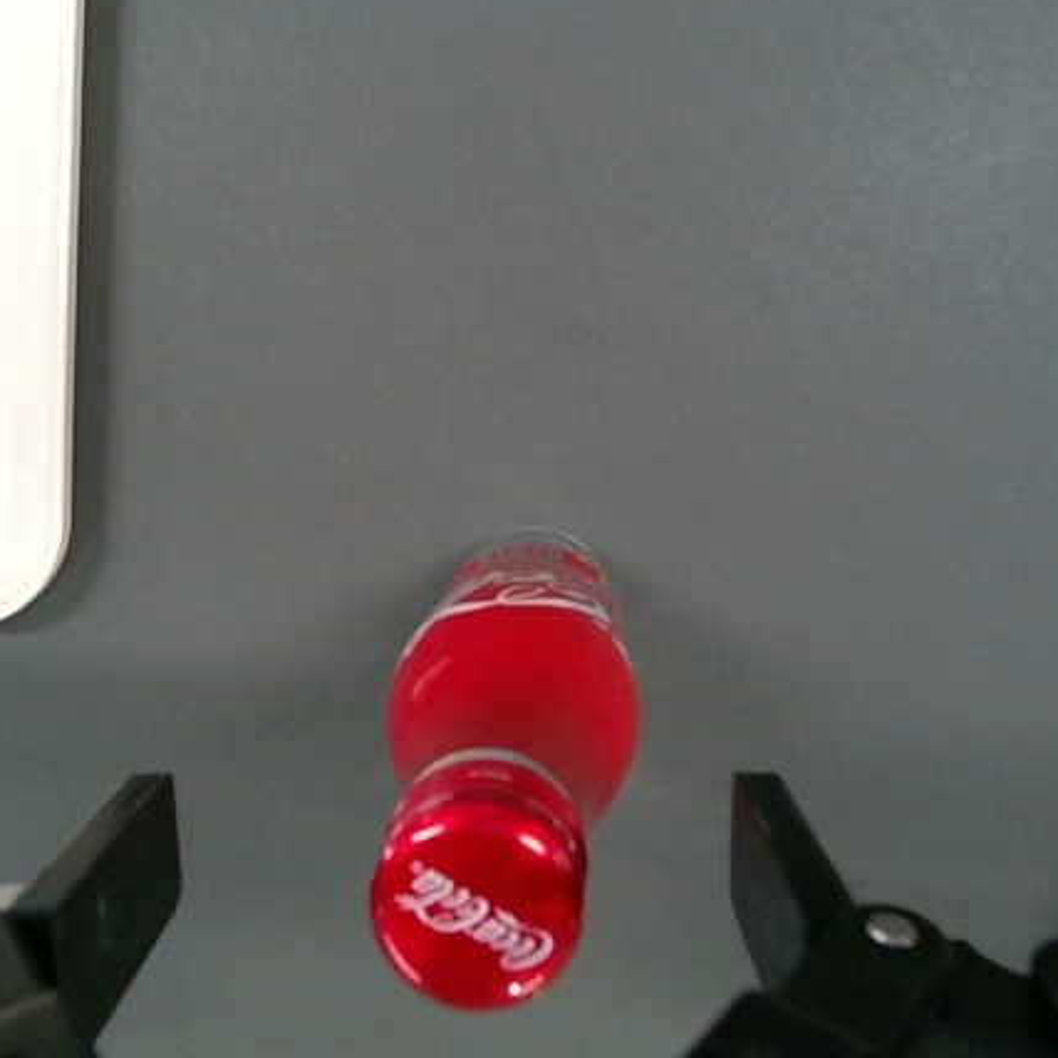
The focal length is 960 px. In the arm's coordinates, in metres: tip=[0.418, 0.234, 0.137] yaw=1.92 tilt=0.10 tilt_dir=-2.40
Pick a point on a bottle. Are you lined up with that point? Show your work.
Bottle: at (509, 806)
Where the gripper would land: (444, 792)
Offset right in the picture ≈ 0.012 m
Offset up in the picture ≈ 0.005 m
Picture right, in the arm's axes = (cos(yaw), sin(yaw)) = (cos(1.92), sin(1.92)) = (-0.342, 0.940)
Picture up, in the arm's axes = (-sin(yaw), cos(yaw)) = (-0.940, -0.342)
Move = offset right × picture right + offset up × picture up = 0.012 × (-0.342, 0.940) + 0.005 × (-0.940, -0.342) = (-0.009, 0.010) m
New position = tip + move = (0.418, 0.234) + (-0.009, 0.010) = (0.409, 0.244) m
Distance to move = √((-0.009)² + 0.010²) = 0.013 m
Lined up (within 0.02 m)? 0.013 < 0.02, so yes
